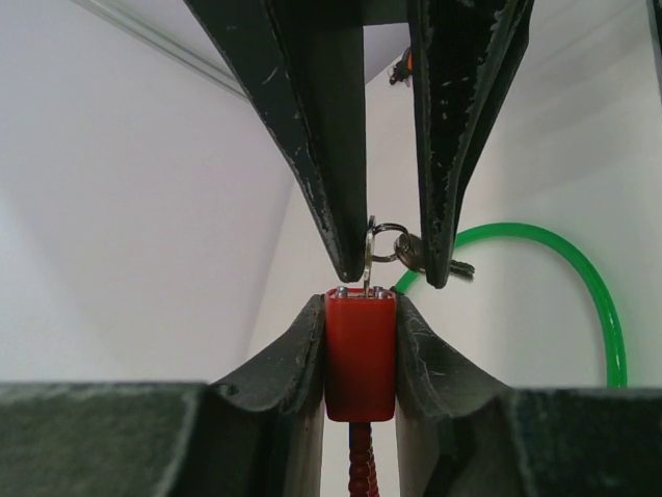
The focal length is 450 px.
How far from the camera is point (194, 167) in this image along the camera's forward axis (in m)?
0.870

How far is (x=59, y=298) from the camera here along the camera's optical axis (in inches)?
27.56

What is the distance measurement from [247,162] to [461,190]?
2.858 ft

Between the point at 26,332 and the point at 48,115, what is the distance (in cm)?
34.4

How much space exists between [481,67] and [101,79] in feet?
2.917

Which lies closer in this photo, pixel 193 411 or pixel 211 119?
pixel 193 411

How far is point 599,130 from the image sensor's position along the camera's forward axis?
36.3 centimetres

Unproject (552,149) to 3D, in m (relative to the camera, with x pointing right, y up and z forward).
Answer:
(0.207, 0.093, 0.399)

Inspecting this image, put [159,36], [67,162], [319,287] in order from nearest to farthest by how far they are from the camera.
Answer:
[319,287] < [67,162] < [159,36]

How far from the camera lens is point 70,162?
75.6 cm

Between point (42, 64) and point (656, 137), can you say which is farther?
point (42, 64)

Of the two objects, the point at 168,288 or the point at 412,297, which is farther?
the point at 168,288

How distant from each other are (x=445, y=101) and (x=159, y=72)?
0.920 metres

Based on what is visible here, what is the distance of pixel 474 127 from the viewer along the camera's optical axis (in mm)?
92

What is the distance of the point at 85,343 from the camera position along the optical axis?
70.4 cm

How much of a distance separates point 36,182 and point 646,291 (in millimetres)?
807

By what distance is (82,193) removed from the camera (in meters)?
0.754

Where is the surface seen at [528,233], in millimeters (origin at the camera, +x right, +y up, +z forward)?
(172, 13, 376)

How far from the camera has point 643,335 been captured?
0.275 metres

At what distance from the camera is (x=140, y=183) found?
2.650ft

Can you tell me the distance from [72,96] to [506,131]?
2.326ft

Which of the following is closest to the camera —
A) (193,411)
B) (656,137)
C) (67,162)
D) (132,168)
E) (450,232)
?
(193,411)

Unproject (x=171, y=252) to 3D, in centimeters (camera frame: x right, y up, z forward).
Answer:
(-27.6, -0.6, 80.7)
